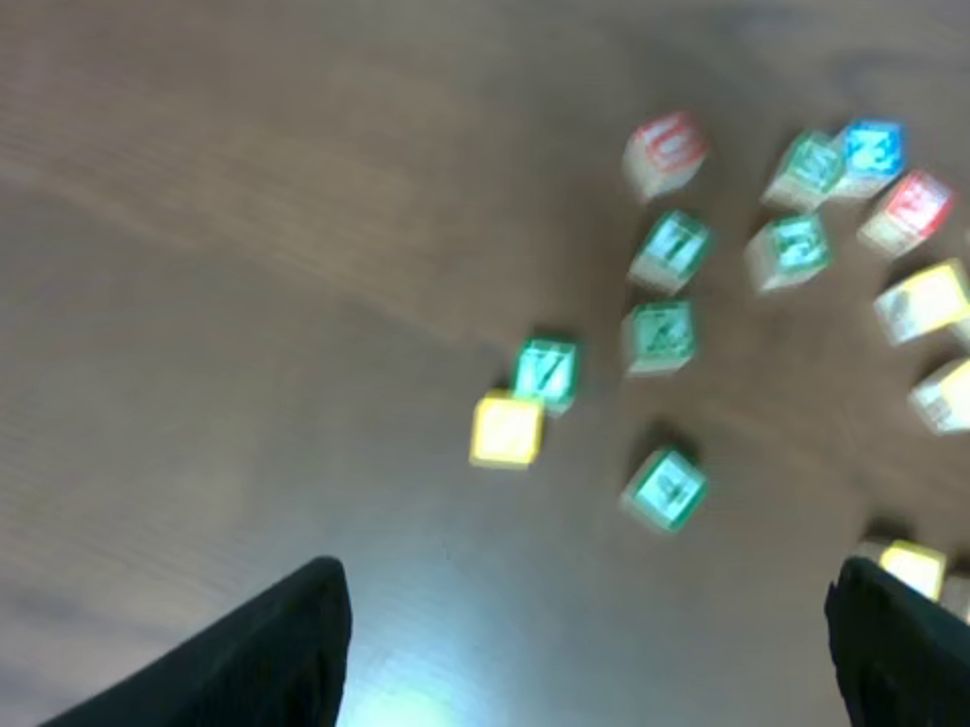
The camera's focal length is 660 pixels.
### Is the yellow-faced cube at (510, 419)'s width under 8 centimetres?
yes

### Tell me the width of the green-framed cube at (658, 334) in the real world. Answer in centimeters.
3.6

### Determine the distance from the yellow-faced cube at (510, 419) to the green-framed cube at (658, 334). Answer in centimeters.
8.8

